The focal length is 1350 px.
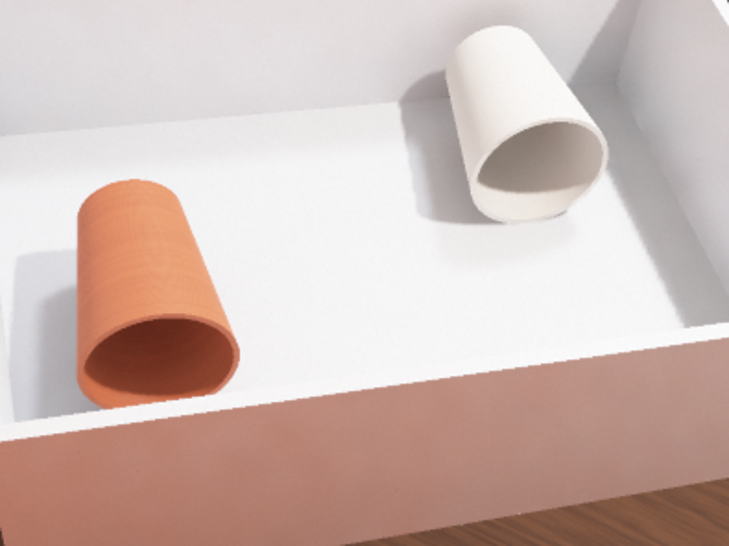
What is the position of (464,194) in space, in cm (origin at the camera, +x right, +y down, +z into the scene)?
(5.7, -4.5, 77.8)

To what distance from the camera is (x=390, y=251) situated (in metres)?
0.74

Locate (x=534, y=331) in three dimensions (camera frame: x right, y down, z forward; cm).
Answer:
(9.0, 3.1, 71.3)

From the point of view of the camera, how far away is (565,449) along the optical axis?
1.979ft

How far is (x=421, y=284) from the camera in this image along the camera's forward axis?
2.389 ft

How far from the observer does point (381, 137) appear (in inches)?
31.64

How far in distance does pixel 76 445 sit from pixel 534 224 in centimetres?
34.0

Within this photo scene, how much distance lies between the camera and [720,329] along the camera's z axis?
56.9 centimetres

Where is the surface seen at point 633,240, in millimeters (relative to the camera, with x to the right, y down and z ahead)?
(154, -19, 766)

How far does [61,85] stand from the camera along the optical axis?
0.76 metres

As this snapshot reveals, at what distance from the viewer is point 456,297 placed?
2.376 ft

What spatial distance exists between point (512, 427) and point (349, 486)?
2.95 inches

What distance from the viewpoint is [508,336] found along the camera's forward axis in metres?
0.71

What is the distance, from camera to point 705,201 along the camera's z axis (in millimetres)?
758
